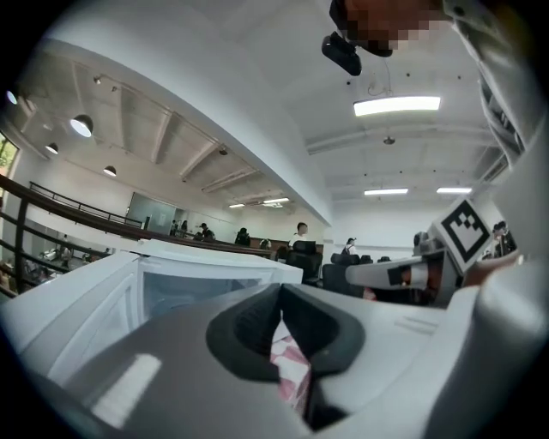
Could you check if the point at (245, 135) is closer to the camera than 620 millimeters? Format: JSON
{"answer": false}

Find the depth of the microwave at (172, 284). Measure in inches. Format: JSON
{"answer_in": 14}

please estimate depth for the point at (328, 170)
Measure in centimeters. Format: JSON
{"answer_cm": 357}

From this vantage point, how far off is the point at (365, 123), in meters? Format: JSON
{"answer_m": 1.95}

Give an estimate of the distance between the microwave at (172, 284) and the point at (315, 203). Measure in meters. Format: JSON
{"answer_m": 3.19}

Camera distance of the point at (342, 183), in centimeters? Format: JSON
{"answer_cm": 402}

